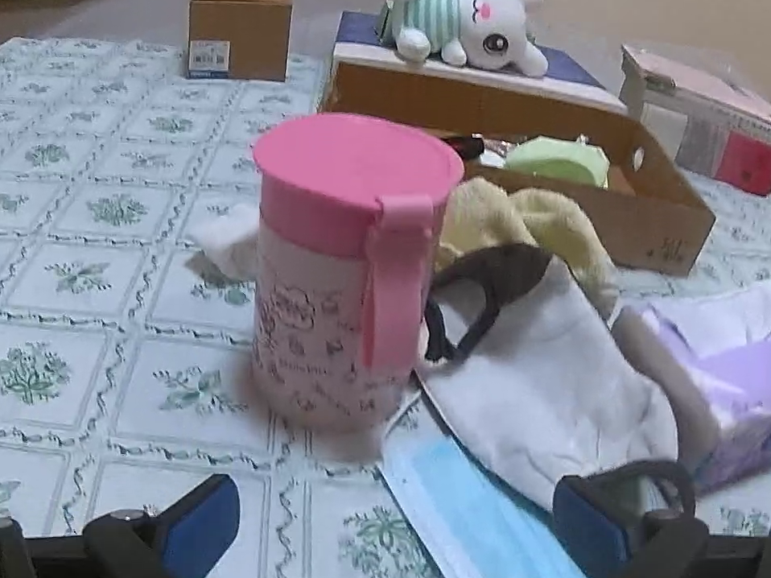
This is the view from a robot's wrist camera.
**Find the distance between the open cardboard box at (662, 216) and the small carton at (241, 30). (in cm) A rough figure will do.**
51cm

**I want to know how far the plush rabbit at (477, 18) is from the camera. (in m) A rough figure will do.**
0.60m

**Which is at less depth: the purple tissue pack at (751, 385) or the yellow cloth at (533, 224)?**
the purple tissue pack

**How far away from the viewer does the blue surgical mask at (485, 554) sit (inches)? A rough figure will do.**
10in

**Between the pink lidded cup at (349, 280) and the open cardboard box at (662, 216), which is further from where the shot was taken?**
the open cardboard box

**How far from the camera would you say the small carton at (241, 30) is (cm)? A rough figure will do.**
62cm

